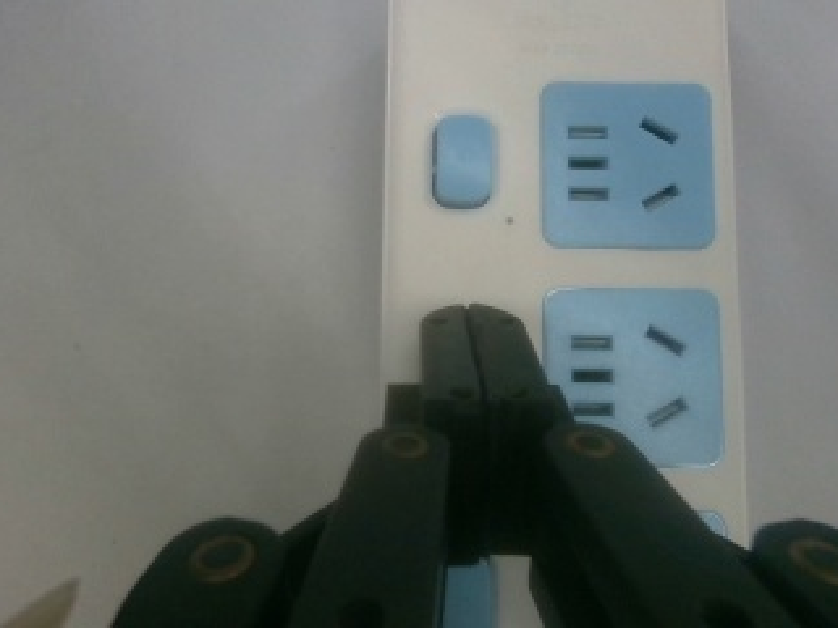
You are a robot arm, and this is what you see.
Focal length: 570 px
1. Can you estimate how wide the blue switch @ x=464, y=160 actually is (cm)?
1.2 cm
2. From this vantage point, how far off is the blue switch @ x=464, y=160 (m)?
0.113 m
